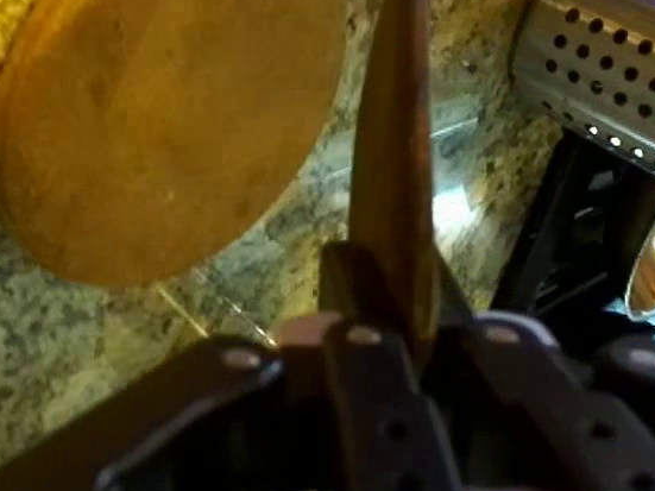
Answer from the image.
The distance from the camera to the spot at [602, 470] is 9.5 cm.
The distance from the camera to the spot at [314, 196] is 45.6 cm.
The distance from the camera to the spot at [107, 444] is 10.0 cm.
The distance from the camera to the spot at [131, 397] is 10.9 cm.
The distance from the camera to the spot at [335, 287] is 15.1 cm.
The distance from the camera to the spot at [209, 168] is 37.1 cm.
